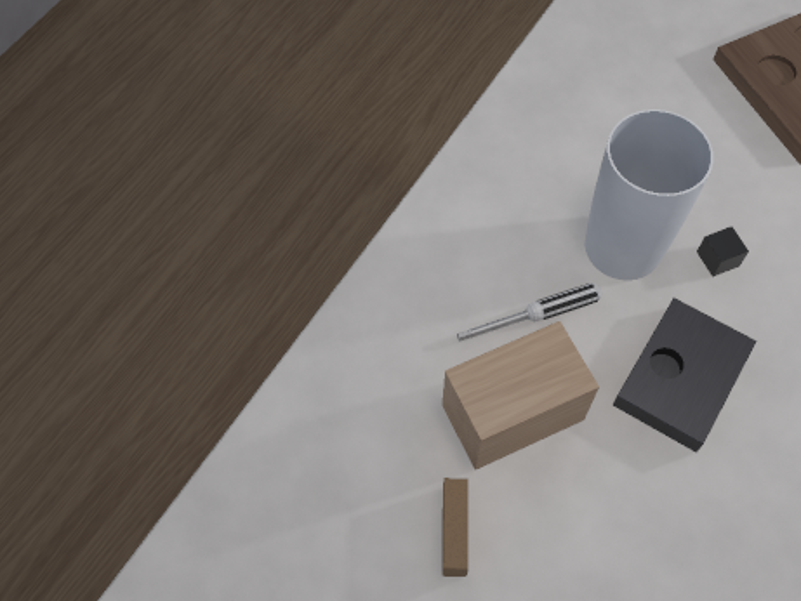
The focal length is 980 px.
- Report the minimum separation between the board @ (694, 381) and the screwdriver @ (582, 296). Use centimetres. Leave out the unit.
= 4.5
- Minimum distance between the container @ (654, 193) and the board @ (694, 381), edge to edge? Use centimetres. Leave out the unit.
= 2.9
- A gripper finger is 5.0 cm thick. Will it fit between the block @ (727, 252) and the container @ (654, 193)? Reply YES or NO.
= NO
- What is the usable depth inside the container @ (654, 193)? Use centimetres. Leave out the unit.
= 12.1
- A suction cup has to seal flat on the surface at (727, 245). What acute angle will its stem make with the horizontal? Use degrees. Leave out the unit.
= 90
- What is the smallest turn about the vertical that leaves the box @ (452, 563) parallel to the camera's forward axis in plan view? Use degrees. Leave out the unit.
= 2
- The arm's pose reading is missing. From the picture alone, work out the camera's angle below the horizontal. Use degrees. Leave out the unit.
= 63
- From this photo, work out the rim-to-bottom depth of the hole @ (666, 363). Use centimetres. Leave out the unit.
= 1.1
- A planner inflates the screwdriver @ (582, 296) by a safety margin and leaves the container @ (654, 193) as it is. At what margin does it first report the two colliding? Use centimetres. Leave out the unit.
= 1.6
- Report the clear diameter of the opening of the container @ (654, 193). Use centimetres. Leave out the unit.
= 6.6
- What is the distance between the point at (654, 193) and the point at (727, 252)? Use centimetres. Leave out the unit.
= 12.7
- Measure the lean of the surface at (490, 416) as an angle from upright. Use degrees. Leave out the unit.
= 90
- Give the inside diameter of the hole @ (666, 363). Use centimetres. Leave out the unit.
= 2.4
